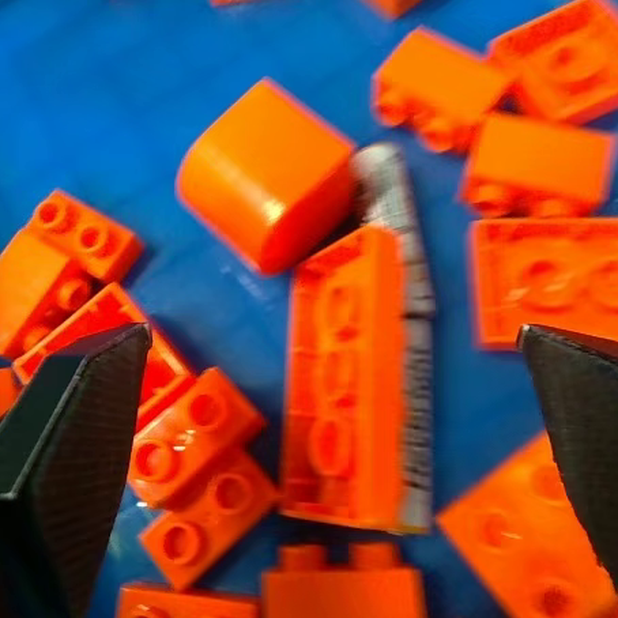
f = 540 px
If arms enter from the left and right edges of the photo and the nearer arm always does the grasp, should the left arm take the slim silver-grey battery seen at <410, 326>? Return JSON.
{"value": "no"}

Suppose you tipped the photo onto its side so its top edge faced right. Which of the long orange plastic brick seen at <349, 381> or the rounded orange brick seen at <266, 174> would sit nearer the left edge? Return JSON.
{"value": "the long orange plastic brick"}

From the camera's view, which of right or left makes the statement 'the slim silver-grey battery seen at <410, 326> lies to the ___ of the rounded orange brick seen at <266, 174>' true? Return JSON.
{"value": "right"}

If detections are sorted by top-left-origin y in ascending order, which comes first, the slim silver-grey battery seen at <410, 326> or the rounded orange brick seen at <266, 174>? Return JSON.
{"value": "the rounded orange brick"}

